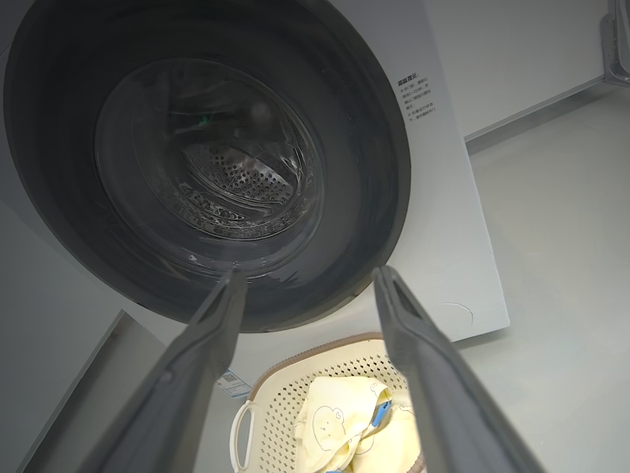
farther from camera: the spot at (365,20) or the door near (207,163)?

The door near (207,163).

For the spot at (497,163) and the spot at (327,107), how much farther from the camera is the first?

60.4 centimeters.

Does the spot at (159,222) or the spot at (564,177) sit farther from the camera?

The spot at (564,177).

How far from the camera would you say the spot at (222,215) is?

47.6 centimeters.

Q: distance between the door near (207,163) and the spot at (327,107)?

19.7 centimeters.

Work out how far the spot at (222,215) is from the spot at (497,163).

79.9 centimeters.

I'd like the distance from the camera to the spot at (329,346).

53.6 centimeters.

